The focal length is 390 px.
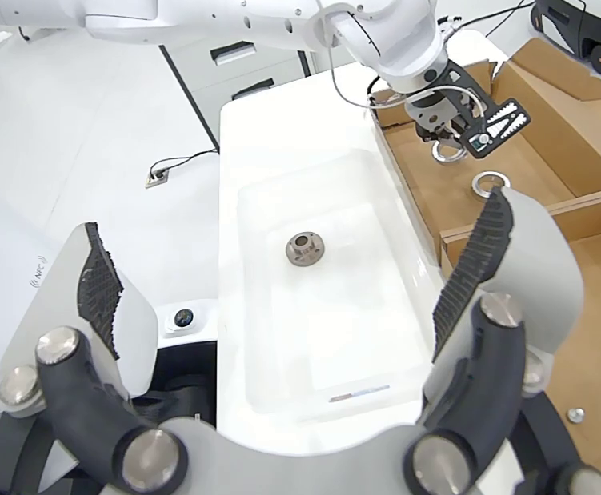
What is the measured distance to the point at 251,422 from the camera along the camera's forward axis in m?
0.446

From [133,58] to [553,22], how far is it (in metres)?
2.864

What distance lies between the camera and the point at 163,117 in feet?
7.300

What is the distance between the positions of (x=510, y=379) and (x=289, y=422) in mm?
404

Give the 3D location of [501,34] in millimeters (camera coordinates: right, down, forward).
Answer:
(1027, -1090, 1823)

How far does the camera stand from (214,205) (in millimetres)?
1664

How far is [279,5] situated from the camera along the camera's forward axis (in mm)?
352

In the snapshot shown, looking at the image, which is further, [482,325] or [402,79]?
[402,79]

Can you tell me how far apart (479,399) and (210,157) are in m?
1.916

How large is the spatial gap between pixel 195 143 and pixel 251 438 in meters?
1.775

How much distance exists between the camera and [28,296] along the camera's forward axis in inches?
16.18

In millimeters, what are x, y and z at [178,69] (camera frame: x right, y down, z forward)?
(-359, -510, 1054)

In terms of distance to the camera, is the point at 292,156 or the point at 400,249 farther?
the point at 292,156

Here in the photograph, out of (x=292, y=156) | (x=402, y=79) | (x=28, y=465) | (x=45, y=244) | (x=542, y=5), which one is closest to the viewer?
(x=28, y=465)

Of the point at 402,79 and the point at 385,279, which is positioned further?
the point at 385,279

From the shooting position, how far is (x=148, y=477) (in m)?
0.059

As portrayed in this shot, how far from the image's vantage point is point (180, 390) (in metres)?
0.618

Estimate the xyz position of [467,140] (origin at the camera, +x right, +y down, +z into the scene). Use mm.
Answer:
(182, -118, 410)

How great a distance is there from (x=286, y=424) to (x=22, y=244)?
348 mm

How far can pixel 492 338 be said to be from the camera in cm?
7.7

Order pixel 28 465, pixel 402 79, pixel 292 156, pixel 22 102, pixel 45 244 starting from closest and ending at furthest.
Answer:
pixel 28 465
pixel 402 79
pixel 45 244
pixel 292 156
pixel 22 102

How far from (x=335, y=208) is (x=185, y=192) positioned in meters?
1.337

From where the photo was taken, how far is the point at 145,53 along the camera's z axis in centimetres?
287.5
